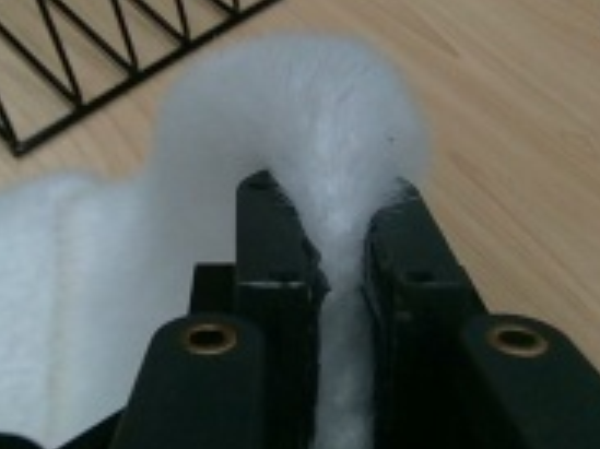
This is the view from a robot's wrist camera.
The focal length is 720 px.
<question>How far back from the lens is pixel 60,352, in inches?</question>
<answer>9.4 inches</answer>
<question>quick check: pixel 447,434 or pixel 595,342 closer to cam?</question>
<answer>pixel 447,434</answer>
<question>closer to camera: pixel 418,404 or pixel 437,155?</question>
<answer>pixel 418,404</answer>
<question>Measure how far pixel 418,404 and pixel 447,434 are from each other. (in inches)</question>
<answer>0.2 inches</answer>
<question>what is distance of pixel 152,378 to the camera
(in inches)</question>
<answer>2.6 inches</answer>
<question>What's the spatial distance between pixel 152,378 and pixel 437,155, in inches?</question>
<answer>10.9 inches</answer>
